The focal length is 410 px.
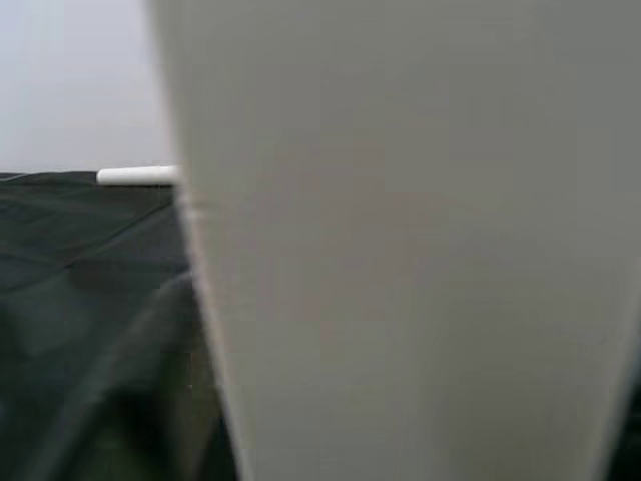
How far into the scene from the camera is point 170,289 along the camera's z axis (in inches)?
2.88

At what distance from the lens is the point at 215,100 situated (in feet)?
0.17

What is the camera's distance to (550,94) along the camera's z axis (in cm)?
4.8

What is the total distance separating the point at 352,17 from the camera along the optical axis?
0.05 m

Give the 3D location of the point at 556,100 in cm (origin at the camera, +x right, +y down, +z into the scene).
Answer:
(2.8, -1.6, 4.8)

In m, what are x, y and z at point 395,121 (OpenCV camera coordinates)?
(0.010, -0.015, 0.052)

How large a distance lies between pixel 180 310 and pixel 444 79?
0.05 m

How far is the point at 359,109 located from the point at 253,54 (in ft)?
0.05

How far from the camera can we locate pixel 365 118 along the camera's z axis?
0.172 feet

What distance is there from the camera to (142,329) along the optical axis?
2.54 inches

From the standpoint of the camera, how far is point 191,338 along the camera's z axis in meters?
0.06

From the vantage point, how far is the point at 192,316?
0.223 feet

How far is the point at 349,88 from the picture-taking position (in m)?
0.05

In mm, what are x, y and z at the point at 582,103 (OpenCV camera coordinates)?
(30, -15, 47)
